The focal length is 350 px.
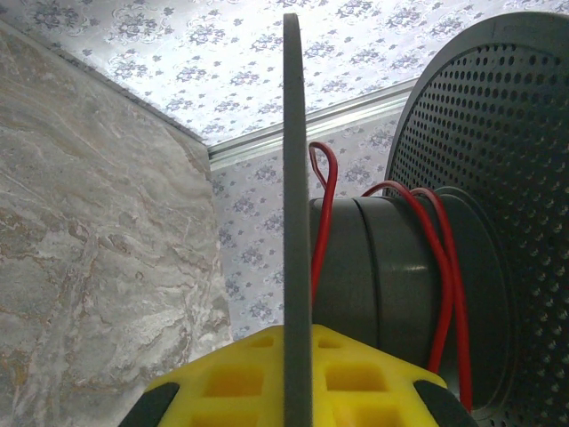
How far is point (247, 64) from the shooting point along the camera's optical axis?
1.792 ft

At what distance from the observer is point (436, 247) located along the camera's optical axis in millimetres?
113

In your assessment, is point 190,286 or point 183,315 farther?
point 190,286

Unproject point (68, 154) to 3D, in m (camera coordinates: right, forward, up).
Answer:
(-0.261, 0.410, 0.071)

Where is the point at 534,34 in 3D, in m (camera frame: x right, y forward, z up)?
(0.070, 0.099, 0.051)

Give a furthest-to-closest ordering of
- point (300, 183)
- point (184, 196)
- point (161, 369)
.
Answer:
point (184, 196) > point (161, 369) > point (300, 183)

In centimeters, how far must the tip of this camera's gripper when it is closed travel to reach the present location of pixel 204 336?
53.1

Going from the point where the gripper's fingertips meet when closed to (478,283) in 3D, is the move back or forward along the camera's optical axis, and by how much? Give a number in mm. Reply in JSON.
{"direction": "forward", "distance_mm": 19}

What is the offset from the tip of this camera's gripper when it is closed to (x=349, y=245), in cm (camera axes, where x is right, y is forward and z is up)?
(1.9, 2.4, 2.5)

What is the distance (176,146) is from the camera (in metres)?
0.638

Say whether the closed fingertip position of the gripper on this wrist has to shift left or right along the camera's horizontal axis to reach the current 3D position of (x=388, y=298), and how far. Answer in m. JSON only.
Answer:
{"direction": "right", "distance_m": 0.030}

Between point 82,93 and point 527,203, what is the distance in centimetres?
51.1

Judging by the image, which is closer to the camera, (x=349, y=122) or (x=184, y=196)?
(x=184, y=196)

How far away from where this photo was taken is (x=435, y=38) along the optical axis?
0.567 m

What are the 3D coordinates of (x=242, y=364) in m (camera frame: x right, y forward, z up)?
(-0.010, 0.071, -0.031)

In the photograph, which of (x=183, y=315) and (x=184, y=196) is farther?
(x=184, y=196)

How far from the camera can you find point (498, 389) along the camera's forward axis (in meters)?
0.111

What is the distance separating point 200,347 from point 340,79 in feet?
1.711

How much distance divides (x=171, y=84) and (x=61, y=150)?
21.7 cm

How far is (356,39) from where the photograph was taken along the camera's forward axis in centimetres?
53.4

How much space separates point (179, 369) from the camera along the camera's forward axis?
0.069m

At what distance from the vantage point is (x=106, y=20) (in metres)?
0.414

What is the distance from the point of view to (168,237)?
551 millimetres

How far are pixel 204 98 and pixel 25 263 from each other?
0.388m

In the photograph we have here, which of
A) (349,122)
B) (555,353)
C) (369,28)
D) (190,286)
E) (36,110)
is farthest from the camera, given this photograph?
(349,122)

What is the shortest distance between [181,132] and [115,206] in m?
0.256

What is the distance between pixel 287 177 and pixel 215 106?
626mm
